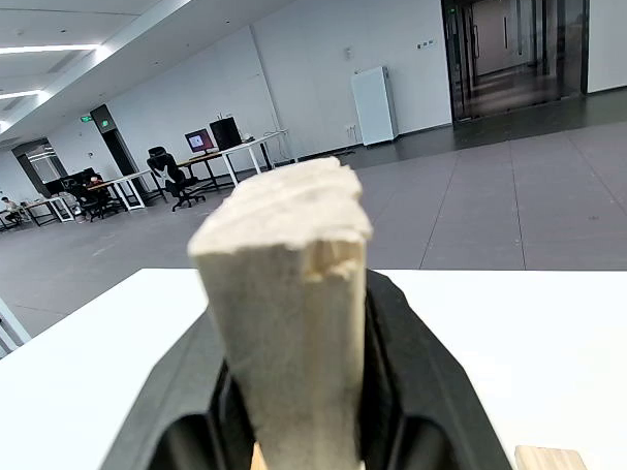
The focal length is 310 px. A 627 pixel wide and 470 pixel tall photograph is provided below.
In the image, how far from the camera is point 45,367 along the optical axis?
508 millimetres

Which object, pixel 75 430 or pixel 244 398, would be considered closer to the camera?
pixel 244 398

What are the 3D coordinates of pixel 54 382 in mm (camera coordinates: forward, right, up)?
(459, -392, -223)

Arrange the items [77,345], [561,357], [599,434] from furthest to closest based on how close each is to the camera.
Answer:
[77,345], [561,357], [599,434]

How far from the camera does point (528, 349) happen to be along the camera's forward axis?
0.925ft

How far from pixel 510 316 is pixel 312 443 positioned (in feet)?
1.089

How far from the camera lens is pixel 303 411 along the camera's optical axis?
0.197ft

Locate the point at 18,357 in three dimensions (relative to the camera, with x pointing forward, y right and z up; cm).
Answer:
(56.5, -55.1, -22.9)

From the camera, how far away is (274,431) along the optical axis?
6.3 centimetres

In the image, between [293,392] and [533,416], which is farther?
[533,416]

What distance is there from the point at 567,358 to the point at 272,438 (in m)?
0.307

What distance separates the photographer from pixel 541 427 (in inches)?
8.62

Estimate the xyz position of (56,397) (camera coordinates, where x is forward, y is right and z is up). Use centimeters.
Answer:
(42.5, -36.1, -22.8)

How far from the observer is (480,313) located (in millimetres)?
337

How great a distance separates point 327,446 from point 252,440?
0.053 ft

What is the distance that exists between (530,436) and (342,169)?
0.257m

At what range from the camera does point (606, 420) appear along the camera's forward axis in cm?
20.9

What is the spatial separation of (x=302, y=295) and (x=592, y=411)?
0.287 metres

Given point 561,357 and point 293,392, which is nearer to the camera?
point 293,392

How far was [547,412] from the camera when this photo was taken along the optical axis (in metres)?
0.227

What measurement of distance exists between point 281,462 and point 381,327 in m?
0.038

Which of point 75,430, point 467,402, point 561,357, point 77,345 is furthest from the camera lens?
point 77,345

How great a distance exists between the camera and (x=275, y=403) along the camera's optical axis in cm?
6.0
